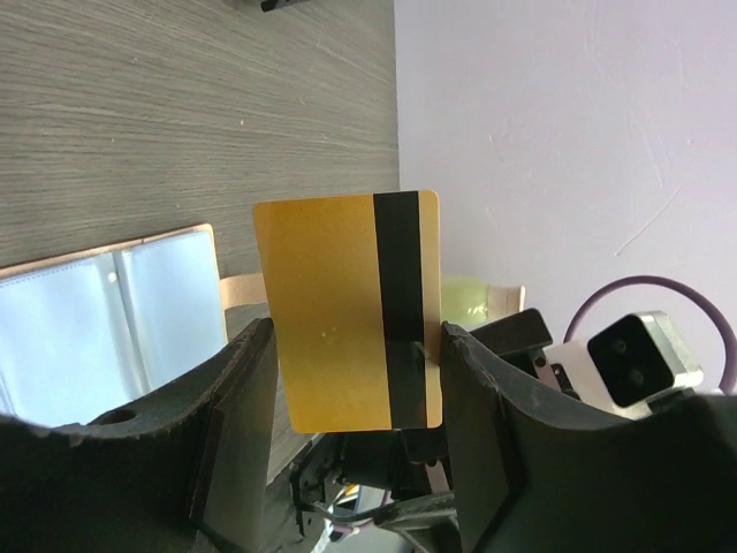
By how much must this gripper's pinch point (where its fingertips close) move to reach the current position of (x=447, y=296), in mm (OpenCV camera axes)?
(104, 5, 436)

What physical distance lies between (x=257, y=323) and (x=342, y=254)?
3.5 cm

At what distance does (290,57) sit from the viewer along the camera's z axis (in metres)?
0.387

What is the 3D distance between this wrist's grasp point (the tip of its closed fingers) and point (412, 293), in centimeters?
2.4

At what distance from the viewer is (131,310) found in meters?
0.238

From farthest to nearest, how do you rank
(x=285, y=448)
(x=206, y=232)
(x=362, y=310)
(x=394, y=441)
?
(x=394, y=441)
(x=285, y=448)
(x=206, y=232)
(x=362, y=310)

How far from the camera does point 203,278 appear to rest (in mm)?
285

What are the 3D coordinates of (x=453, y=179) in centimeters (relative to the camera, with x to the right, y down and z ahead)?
(12.5, -15.0, 67.9)

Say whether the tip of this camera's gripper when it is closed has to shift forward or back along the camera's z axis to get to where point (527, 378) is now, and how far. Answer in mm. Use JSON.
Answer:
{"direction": "back", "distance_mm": 52}

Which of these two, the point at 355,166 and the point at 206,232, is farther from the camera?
the point at 355,166

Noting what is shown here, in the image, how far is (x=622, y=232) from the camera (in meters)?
0.618

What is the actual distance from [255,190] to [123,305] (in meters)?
0.145

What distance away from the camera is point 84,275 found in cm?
21.5

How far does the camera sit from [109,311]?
22.7 cm

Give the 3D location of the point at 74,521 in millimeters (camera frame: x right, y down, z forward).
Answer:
(-32, 26, 48)

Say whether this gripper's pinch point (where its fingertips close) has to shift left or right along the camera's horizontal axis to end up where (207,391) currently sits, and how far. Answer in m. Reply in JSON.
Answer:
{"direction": "left", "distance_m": 0.028}

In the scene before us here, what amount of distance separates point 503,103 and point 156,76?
1.677 ft

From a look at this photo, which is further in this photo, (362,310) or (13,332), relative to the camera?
(13,332)

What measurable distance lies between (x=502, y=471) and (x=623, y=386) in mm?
196

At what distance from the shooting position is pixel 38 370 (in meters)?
0.196

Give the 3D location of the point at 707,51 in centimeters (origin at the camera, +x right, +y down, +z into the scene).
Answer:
(41.4, -27.9, 54.9)

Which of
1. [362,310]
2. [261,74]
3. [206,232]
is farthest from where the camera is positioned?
[261,74]

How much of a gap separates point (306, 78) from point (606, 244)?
464 mm

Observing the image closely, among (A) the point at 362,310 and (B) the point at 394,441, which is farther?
(B) the point at 394,441

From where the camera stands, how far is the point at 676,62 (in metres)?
0.562

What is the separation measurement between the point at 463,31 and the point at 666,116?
29.4 cm

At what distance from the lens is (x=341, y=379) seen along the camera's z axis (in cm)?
15.0
